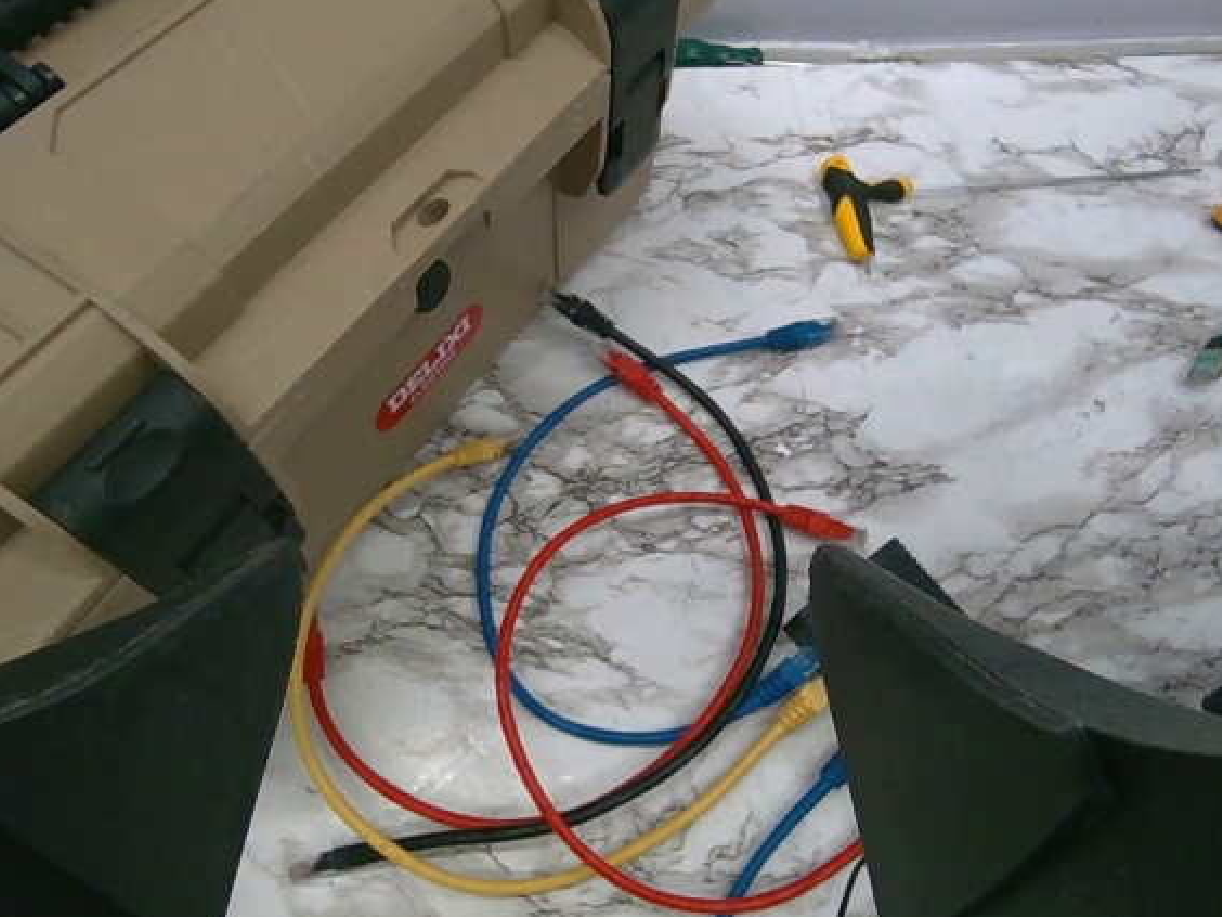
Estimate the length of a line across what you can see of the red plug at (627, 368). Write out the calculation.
True span ≈ 3.8 cm
Edges: (609, 350), (658, 399)
Apparent span = √((658 - 609)² + (399 - 350)²) = 69 px
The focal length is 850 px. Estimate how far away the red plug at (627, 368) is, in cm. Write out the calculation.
Distance from the camera = focal length × true span / apparent span = 850 × 3.8 / 69 = 46.8 cm
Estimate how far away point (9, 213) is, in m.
0.248
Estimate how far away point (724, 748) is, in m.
0.392
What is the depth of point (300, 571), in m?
0.150
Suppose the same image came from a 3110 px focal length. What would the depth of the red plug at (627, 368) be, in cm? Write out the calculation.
Distance from the camera = focal length × true span / apparent span = 3110 × 3.8 / 69 = 171.3 cm
